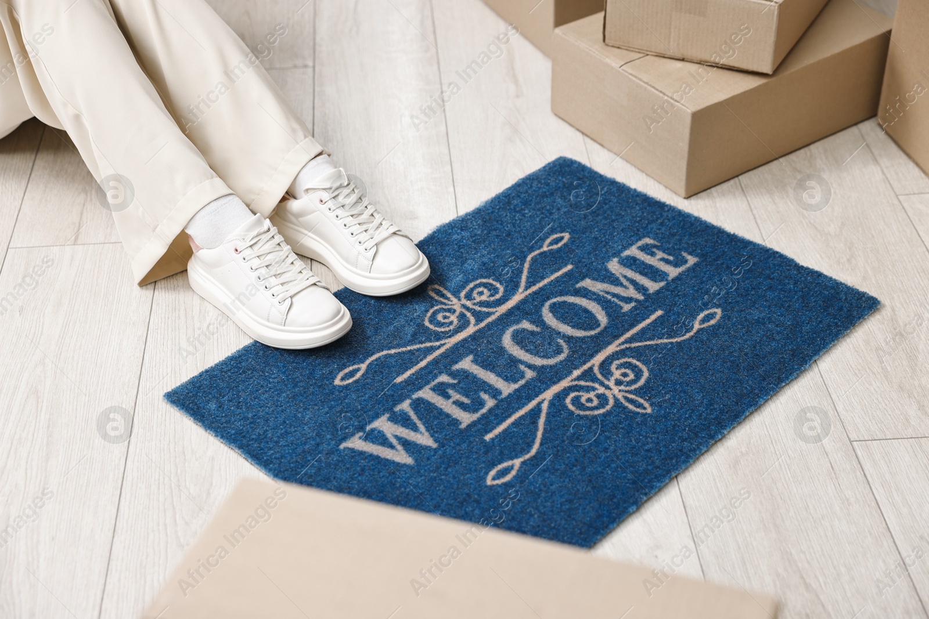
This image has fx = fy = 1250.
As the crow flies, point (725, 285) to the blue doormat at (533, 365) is 0.28m.
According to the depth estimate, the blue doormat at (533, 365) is 1.52m from the camera.
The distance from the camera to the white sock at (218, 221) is 1.57m.
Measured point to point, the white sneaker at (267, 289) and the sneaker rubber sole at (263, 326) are 0.05m apart.
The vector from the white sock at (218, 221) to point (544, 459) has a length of 0.51m.
